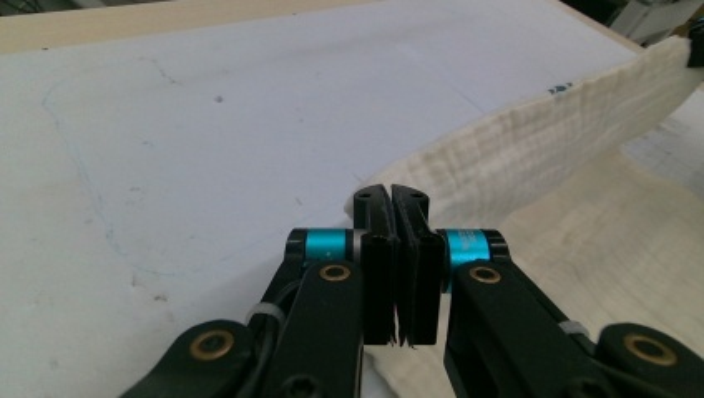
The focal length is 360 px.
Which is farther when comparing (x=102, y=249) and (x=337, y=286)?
(x=102, y=249)

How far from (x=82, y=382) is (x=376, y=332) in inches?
5.04

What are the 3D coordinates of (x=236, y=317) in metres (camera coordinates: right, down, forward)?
(-0.052, 0.053, 0.162)

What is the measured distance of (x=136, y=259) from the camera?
0.169 metres

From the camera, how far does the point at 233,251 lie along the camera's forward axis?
182 mm

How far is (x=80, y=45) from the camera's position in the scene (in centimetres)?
25.6

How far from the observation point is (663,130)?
357mm

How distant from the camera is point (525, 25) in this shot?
452 millimetres

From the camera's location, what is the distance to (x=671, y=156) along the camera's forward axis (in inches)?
12.87

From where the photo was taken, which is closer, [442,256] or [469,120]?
[442,256]

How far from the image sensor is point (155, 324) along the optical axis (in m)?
0.153

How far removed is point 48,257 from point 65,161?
0.197 feet

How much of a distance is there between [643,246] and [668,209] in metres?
0.060

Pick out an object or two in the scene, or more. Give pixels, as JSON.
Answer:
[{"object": "cloth", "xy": [533, 153]}]

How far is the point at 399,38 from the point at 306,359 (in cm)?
36.4

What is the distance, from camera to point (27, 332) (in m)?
0.142

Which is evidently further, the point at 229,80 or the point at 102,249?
the point at 229,80

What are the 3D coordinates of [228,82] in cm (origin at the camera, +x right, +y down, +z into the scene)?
(-9.1, -8.6, 26.4)
